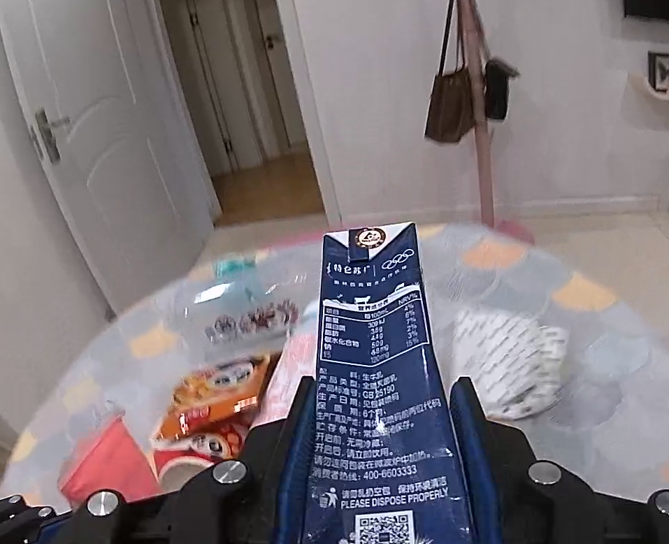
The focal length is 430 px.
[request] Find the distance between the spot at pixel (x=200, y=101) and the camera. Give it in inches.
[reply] ~119.0 in
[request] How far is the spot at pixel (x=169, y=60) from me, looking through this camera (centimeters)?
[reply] ~206.6 cm
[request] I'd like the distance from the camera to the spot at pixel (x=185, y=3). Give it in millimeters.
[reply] ~2613 mm
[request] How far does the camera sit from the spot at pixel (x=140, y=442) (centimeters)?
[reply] ~29.2 cm
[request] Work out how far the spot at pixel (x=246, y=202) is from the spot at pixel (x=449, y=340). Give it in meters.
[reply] ~2.513 m
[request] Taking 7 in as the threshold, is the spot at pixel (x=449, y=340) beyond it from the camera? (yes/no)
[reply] yes
